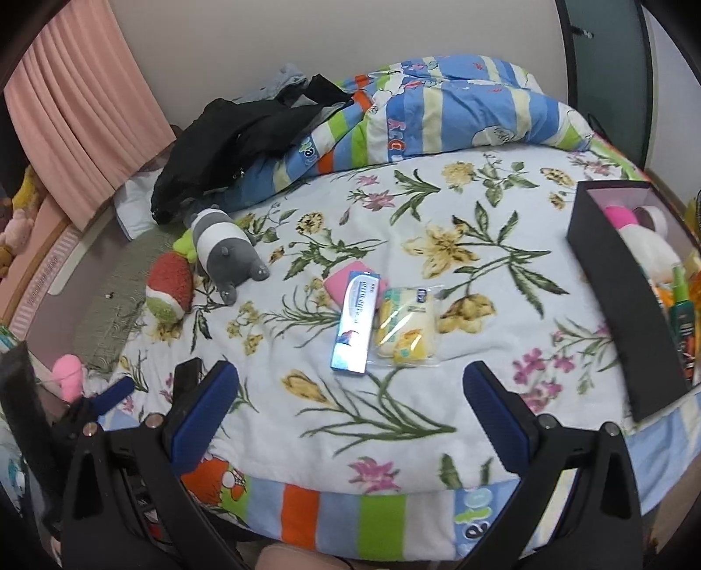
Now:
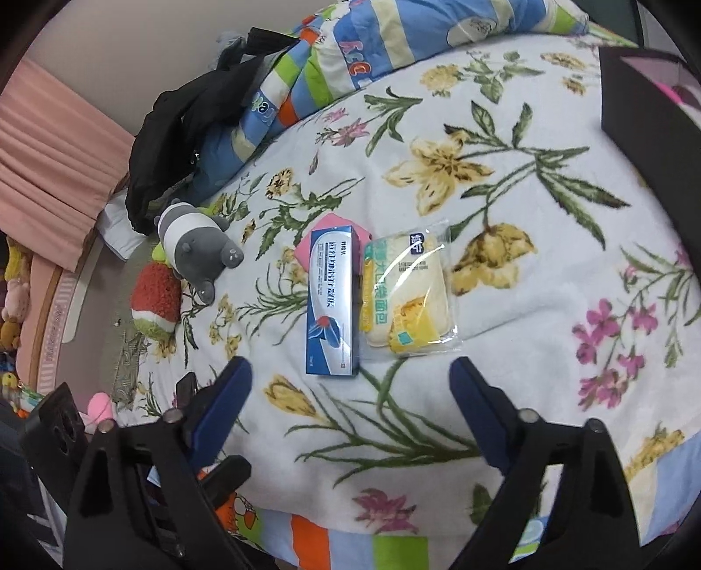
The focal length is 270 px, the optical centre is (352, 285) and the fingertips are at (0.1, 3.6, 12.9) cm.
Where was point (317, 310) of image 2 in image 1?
[346, 325]
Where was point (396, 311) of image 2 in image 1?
[401, 335]
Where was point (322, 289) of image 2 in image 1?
[352, 311]
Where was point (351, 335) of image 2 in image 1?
[367, 346]
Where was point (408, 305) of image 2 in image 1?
[410, 332]
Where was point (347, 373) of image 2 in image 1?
[361, 371]
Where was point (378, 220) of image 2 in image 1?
[393, 275]
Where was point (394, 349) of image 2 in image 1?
[396, 359]
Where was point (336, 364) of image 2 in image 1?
[355, 364]
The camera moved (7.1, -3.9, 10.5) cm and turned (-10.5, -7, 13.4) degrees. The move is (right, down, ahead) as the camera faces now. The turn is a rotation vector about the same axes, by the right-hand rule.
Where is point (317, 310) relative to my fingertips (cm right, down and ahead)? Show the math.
In image 1: (346, 325)
Lens distortion: small
With the camera's turn undone = (346, 325) rotated by (10.5, 7, -13.4) degrees = (382, 272)
Shift in x = 382 − 317 = 65 px
Pixels from centre = 382 − 352 = 30 px
Depth = (focal length × move right − pixels from centre × move ahead) ÷ shift = (270 × 7.1 − 30 × 10.5) ÷ 65 = (1917 − 315) ÷ 65 = 1602 ÷ 65 = 24.6 cm
Right of the camera = (x − centre x) × depth ÷ focal length = (317 − 352) × 24.6 ÷ 270 = -3.2 cm
Down from the camera = (y − centre y) × depth ÷ focal length = (310 − 285) × 24.6 ÷ 270 = 2.3 cm
From the fingertips = (right, down, depth) − fingertips = (-3.2, 2.3, 24.6) − (0.1, 3.6, 12.9) = (-3.3, -1.3, 11.7) cm
Would closing now pinch that exact spot? no
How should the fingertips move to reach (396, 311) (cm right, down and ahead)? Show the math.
In image 1: (401, 335)
Lens distortion: small
With the camera's turn undone = (401, 335) rotated by (10.5, 7, -13.4) degrees = (440, 269)
Shift in x = 440 − 396 = 44 px
Pixels from centre = 440 − 352 = 88 px
Depth = (focal length × move right − pixels from centre × move ahead) ÷ shift = (270 × 7.1 − 88 × 10.5) ÷ 44 = (1917 − 924) ÷ 44 = 993 ÷ 44 = 22.6 cm
Right of the camera = (x − centre x) × depth ÷ focal length = (396 − 352) × 22.6 ÷ 270 = 3.7 cm
Down from the camera = (y − centre y) × depth ÷ focal length = (311 − 285) × 22.6 ÷ 270 = 2.2 cm
From the fingertips = (right, down, depth) − fingertips = (3.7, 2.2, 22.6) − (0.1, 3.6, 12.9) = (3.6, -1.4, 9.7) cm
Would closing now pinch that exact spot? no
